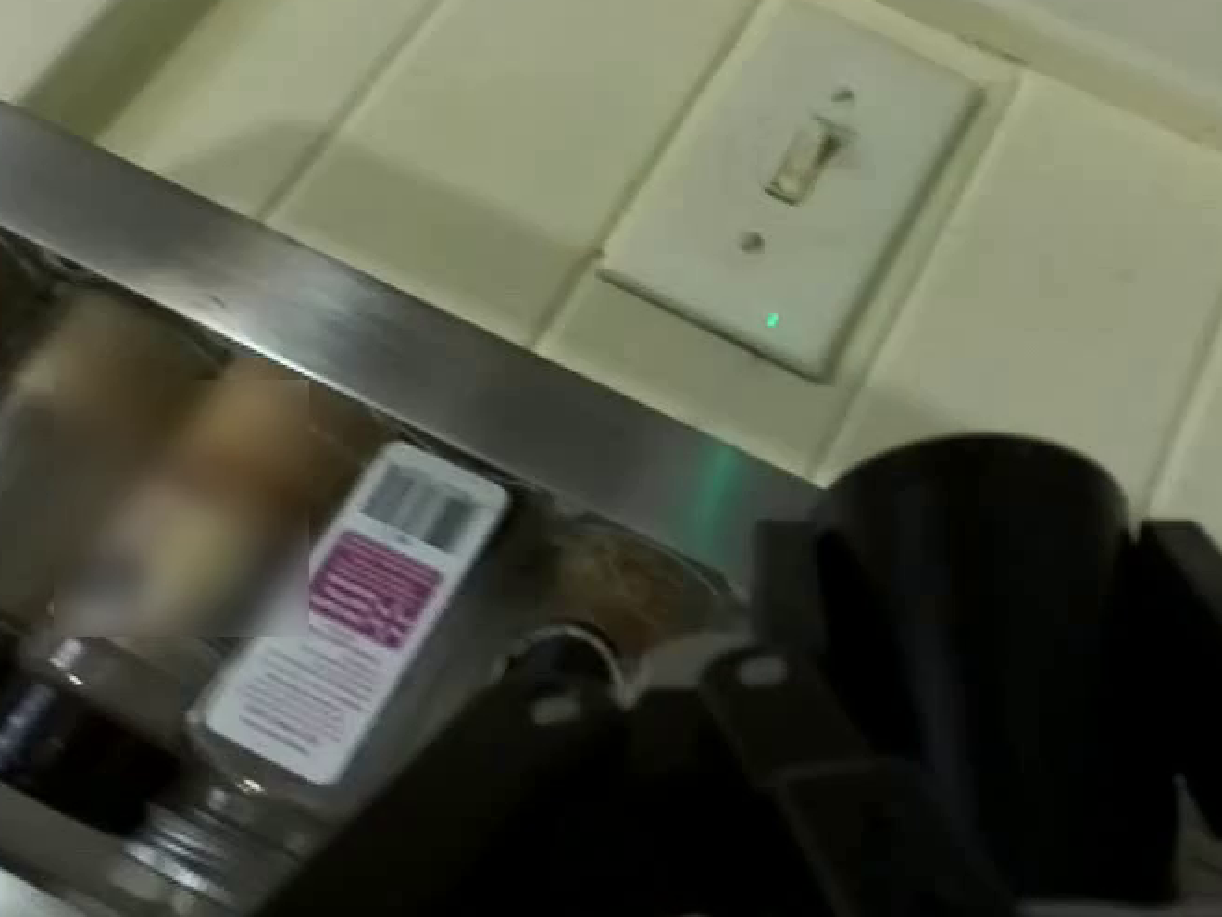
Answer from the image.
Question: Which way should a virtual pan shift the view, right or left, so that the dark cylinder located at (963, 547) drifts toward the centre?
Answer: right

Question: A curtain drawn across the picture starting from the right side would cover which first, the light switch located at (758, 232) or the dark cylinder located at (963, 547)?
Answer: the dark cylinder

